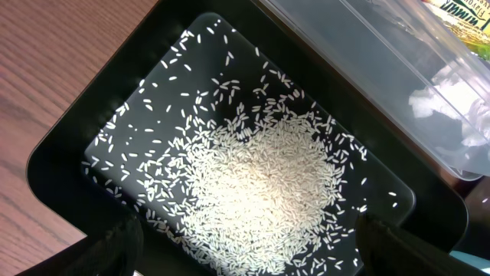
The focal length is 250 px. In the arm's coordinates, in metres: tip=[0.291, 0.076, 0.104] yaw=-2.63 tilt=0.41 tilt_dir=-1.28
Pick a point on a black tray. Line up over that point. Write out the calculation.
Black tray: at (436, 221)
Spot straight below the gripper: (233, 172)
Offset right in the picture ≈ 0.163 m
Offset up in the picture ≈ -0.036 m
Picture right, in the arm's axes = (cos(yaw), sin(yaw)) = (cos(-2.63), sin(-2.63)) = (-0.872, -0.490)
Picture up, in the arm's axes = (-sin(yaw), cos(yaw)) = (0.490, -0.872)
Move = offset right × picture right + offset up × picture up = 0.163 × (-0.872, -0.490) + (-0.036) × (0.490, -0.872) = (-0.160, -0.048) m
Goal = tip + move = (0.291, 0.076) + (-0.160, -0.048) = (0.131, 0.028) m
Distance to move = √((-0.160)² + (-0.048)²) = 0.167 m
Lined up already (within 0.02 m)? 0.167 ≥ 0.02, so no
